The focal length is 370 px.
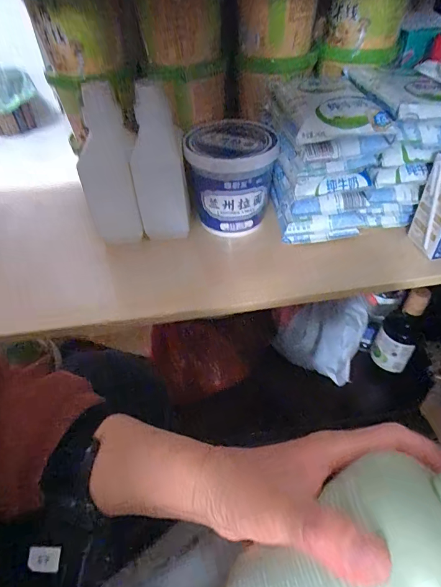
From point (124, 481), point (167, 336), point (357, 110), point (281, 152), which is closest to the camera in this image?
point (124, 481)

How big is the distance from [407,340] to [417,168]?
313 mm

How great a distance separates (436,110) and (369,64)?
160mm

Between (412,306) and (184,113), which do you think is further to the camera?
(412,306)

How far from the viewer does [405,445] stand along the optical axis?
18.7cm

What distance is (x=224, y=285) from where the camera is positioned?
0.54m

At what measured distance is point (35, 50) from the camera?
173.7 centimetres

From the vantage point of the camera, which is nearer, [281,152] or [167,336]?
[281,152]

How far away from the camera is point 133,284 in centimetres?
54.0

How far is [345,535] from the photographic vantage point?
0.473 feet

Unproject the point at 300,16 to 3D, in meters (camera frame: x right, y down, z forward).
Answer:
(0.091, -0.318, 0.428)

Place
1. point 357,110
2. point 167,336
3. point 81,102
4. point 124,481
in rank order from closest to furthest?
point 124,481 → point 357,110 → point 81,102 → point 167,336

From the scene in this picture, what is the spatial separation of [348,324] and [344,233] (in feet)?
0.67

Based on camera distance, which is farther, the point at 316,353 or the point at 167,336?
the point at 316,353

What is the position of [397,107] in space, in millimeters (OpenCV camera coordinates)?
(175, -185, 369)

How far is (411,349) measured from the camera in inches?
24.54

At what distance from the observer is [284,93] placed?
1.422 feet

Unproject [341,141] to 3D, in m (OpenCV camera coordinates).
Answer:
(0.120, -0.151, 0.372)

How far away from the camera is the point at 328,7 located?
0.44 metres

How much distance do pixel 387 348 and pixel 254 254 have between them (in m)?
0.31

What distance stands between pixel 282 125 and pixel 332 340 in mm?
343

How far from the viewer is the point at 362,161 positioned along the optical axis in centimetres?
40.2

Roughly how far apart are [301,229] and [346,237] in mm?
61
